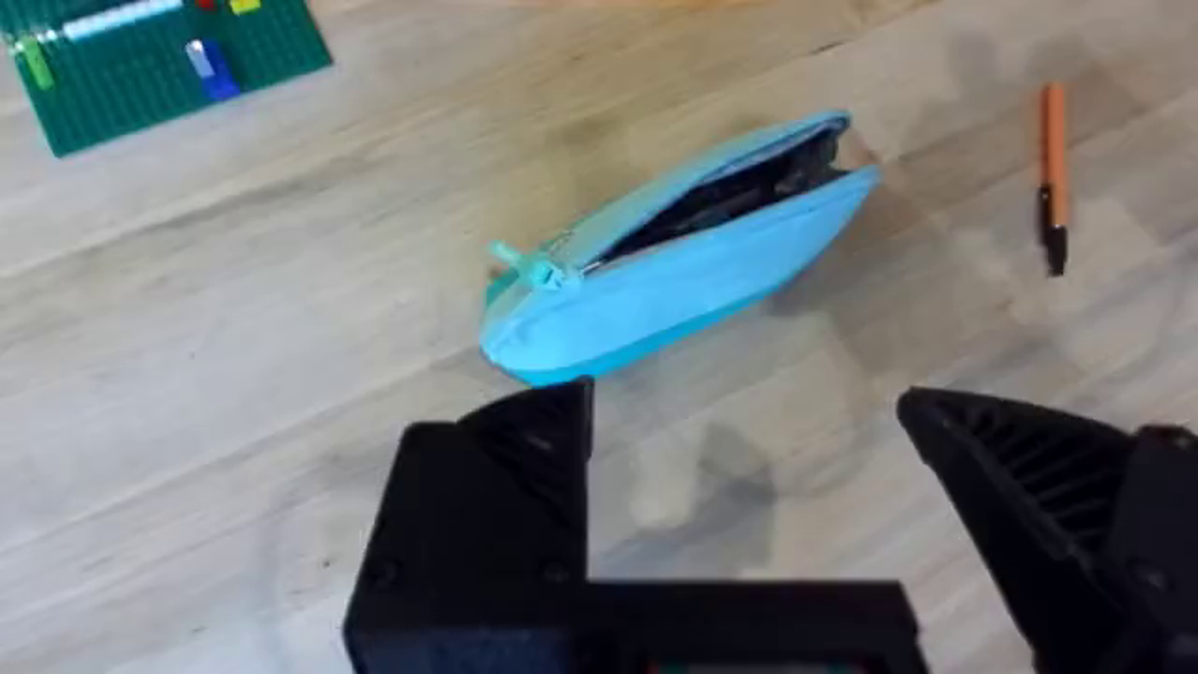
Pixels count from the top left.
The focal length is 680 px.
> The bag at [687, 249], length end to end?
Roughly 8.7 inches
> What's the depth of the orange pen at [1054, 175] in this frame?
Roughly 18.5 inches
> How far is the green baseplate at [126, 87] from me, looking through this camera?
Roughly 15.3 inches
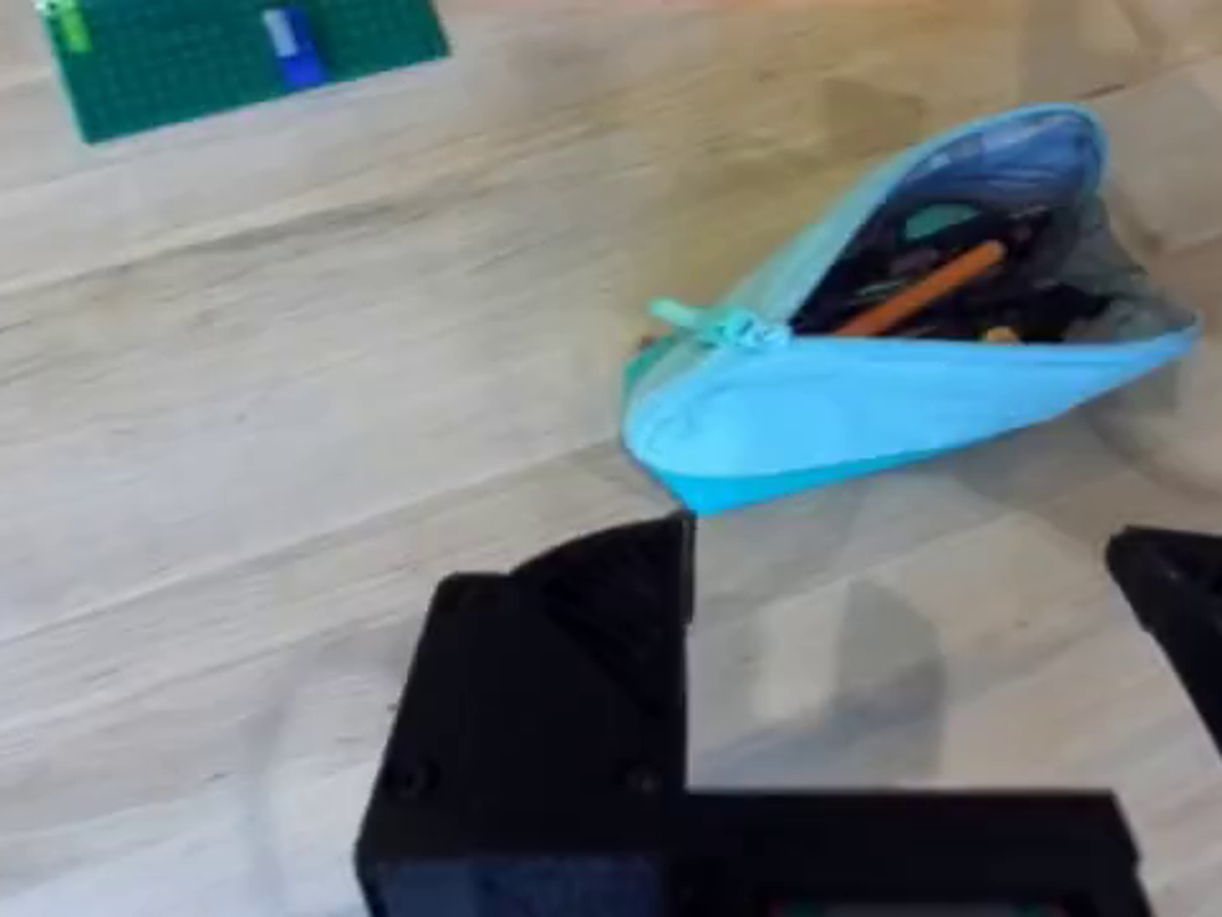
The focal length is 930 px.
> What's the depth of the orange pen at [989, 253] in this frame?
Roughly 15.4 inches
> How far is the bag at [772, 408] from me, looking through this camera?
Roughly 13.7 inches
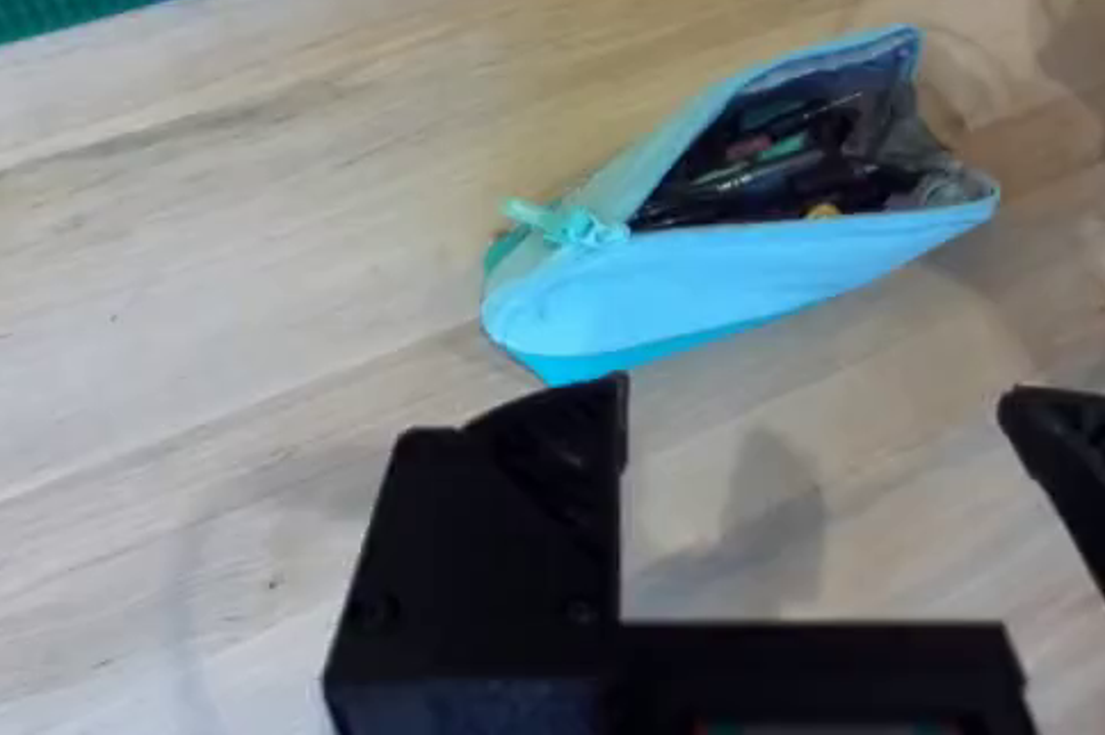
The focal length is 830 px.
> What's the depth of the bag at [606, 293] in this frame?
Roughly 13.3 inches
